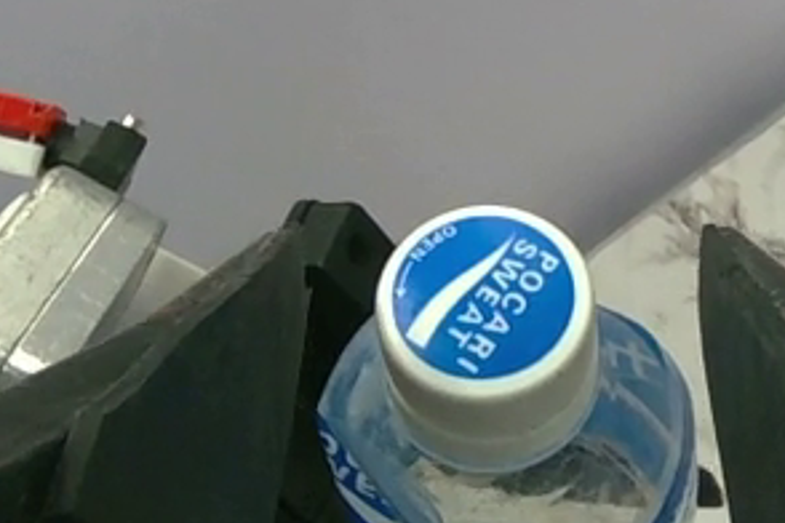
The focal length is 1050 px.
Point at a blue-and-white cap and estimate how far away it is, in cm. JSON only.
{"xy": [487, 310], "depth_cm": 14.2}
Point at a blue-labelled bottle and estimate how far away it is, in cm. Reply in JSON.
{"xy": [505, 422], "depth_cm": 14.5}
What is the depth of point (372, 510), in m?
0.181
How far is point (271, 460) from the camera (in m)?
0.126
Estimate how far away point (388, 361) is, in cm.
14.3
